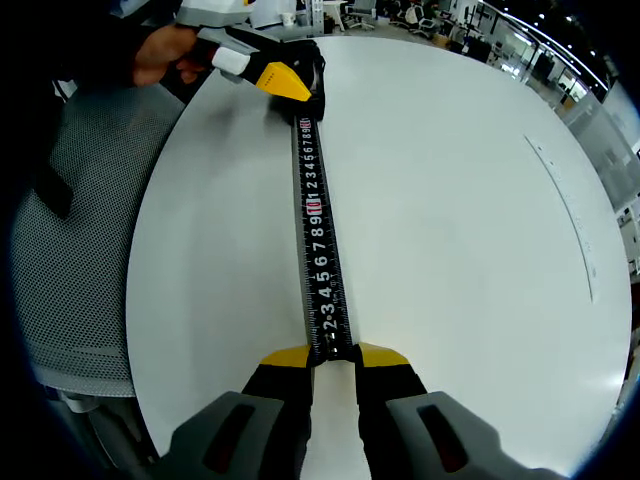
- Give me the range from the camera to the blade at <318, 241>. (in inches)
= 5.3
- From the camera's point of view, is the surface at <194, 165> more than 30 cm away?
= no
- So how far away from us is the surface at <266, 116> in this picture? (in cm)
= 21.0
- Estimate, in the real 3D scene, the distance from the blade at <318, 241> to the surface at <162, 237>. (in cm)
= 15.6
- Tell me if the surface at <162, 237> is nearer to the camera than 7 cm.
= no
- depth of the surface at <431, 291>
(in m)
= 0.137
